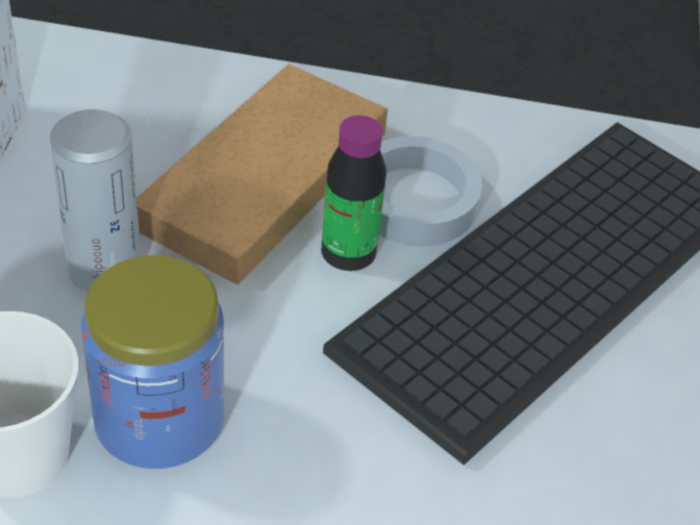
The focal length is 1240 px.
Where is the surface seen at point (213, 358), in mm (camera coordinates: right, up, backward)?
(-82, -58, -746)

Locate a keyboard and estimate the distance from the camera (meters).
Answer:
(532, 289), 0.907 meters

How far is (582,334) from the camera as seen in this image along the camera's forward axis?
88.4 cm

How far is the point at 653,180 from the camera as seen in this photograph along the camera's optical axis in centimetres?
100.3

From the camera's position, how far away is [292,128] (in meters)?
0.993

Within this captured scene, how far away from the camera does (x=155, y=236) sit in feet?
3.054

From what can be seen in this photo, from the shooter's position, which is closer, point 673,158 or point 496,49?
point 673,158

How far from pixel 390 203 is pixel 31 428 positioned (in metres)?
0.373

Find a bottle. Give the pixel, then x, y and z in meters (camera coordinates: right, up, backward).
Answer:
(354, 196), at (0.003, 0.047, -0.873)

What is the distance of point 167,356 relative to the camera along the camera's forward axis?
2.353 feet

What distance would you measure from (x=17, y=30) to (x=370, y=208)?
0.412 meters

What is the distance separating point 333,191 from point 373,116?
15.1 centimetres

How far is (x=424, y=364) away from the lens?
33.52 inches

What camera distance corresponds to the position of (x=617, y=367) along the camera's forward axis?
88.4 centimetres

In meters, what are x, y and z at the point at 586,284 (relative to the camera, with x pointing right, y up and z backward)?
(0.175, -0.017, -0.915)

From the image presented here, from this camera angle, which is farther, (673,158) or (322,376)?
(673,158)

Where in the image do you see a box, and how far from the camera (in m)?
(252,174), 0.953 m

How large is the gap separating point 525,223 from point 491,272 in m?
0.065

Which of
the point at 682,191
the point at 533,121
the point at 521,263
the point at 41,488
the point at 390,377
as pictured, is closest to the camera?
the point at 41,488

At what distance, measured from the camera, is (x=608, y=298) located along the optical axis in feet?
2.973
